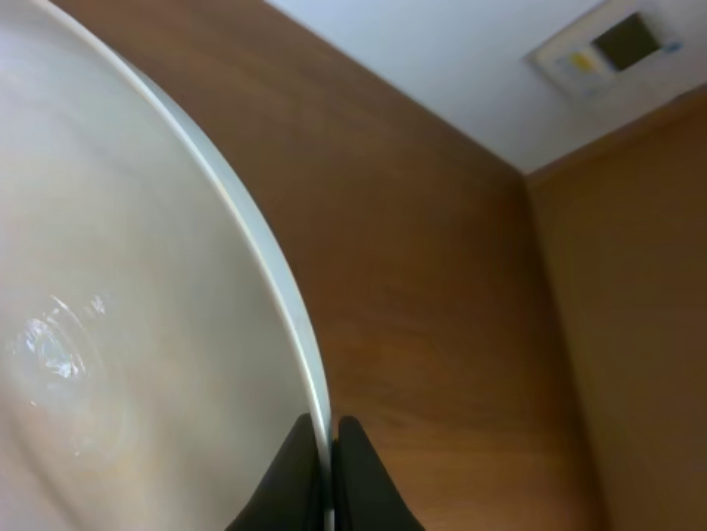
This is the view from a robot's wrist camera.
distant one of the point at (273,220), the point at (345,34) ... The point at (345,34)
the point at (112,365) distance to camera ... 0.134 metres
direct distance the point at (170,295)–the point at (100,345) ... 0.033 metres
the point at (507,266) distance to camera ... 0.657 metres
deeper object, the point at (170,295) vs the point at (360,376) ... The point at (360,376)
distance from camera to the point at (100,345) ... 0.133 metres
